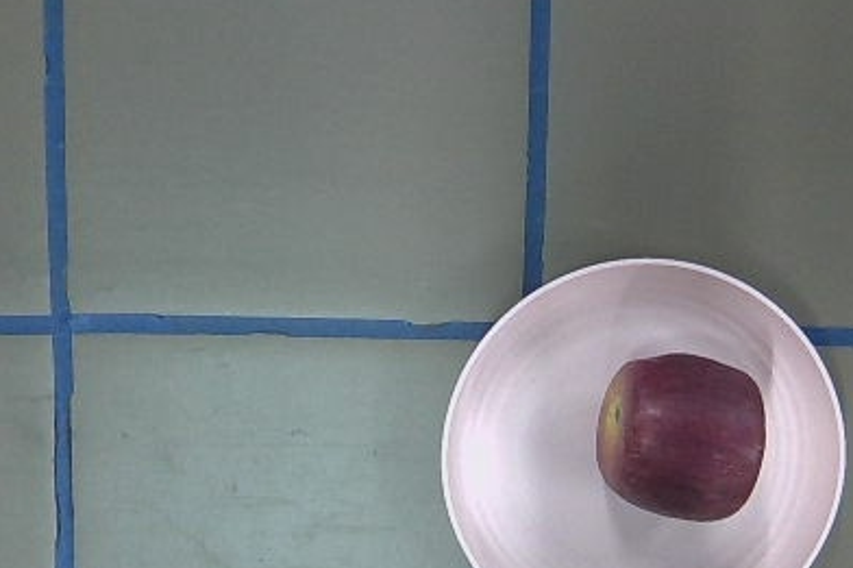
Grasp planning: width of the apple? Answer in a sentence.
I'd say 7.8 cm.
